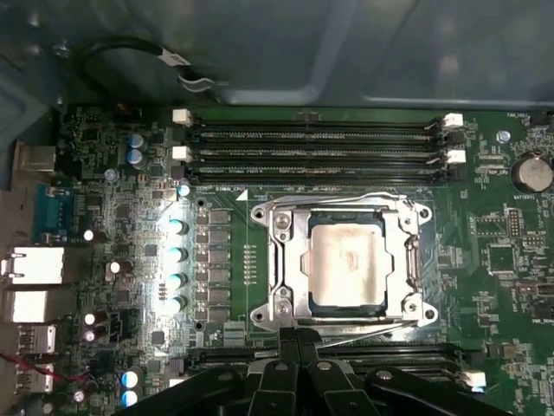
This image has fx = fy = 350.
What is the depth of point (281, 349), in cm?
13.2
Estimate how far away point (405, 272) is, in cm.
18.5
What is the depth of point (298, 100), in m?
0.20
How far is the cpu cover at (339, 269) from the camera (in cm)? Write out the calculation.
Real size ≈ 8.2 cm
Edges: (268, 272), (418, 266)
Size in the image = √((418 − 268)² + (272 − 266)²) = 150 px
Depth = focal length × real size ÷ size in the image = 350 × 8.2 ÷ 150 = 19.1 cm
